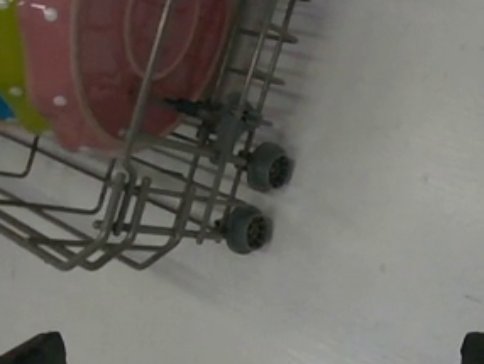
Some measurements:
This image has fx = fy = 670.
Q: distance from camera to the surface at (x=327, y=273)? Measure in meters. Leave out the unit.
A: 0.45
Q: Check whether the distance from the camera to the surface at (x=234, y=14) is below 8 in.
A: No
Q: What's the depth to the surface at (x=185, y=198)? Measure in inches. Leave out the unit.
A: 18
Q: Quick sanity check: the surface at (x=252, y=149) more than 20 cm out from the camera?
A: Yes
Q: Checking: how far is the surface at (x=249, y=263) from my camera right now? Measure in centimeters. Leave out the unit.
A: 49
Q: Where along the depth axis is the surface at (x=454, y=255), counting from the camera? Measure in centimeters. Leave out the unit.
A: 40
